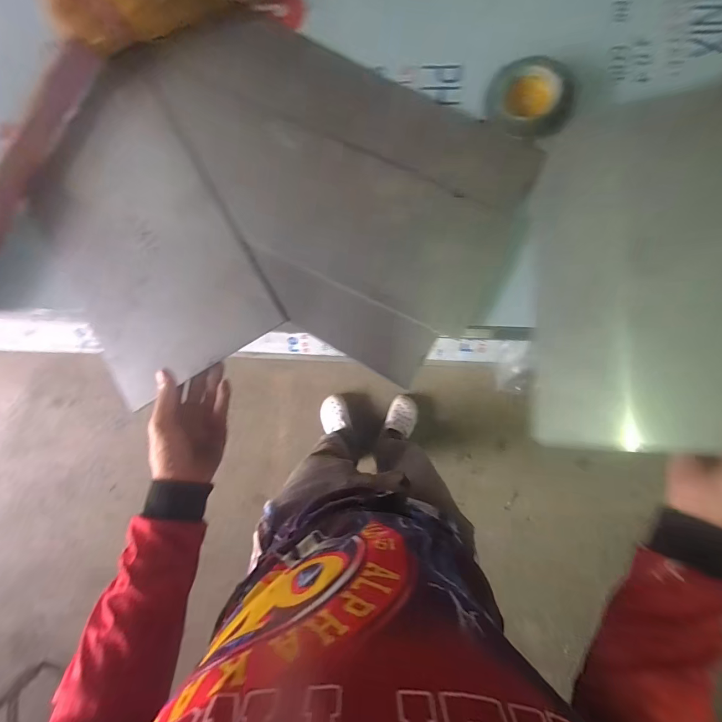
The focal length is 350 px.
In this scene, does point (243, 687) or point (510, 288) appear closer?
point (243, 687)

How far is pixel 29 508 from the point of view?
143.5cm

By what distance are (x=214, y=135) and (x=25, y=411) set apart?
176.8cm

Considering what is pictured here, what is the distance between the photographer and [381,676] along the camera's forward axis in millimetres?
189

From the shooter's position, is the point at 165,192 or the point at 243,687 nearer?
the point at 243,687

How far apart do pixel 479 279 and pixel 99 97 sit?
1.728 ft

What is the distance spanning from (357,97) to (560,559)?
148.3cm

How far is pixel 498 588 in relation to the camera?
134.3 cm

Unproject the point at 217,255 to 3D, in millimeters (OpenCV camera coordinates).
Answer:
(-175, -128, 430)

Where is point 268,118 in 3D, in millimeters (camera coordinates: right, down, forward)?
(-114, -298, 434)

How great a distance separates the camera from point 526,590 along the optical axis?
128.3 cm

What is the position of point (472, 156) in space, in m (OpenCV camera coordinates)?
(0.126, -0.232, 0.401)

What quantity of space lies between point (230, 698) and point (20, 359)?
1909 millimetres

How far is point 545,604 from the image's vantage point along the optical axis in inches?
49.32

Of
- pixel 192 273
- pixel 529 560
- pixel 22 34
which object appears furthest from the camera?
pixel 529 560

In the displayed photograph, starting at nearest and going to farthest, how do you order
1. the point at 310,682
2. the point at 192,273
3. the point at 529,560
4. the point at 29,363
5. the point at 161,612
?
the point at 310,682 < the point at 161,612 < the point at 192,273 < the point at 529,560 < the point at 29,363

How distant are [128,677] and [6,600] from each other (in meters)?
1.762

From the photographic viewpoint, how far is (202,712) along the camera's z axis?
0.177m

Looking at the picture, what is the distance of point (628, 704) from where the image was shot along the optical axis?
11.91 inches

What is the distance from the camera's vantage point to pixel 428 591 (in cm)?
26.3

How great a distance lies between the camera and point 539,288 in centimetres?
39.8

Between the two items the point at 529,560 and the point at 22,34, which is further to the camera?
the point at 529,560

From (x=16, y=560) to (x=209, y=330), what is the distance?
1735 millimetres
